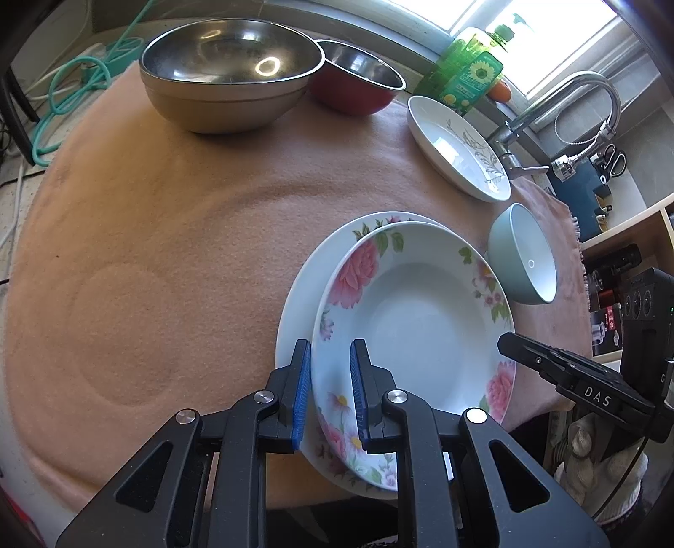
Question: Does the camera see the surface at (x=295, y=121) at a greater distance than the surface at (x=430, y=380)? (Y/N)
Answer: Y

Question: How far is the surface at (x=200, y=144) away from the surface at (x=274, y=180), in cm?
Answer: That's roughly 7.0 centimetres.

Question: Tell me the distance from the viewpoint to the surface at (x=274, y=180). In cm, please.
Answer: Approximately 17.6 centimetres.

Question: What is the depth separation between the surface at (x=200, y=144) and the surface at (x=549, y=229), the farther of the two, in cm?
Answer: By about 21.7 centimetres.

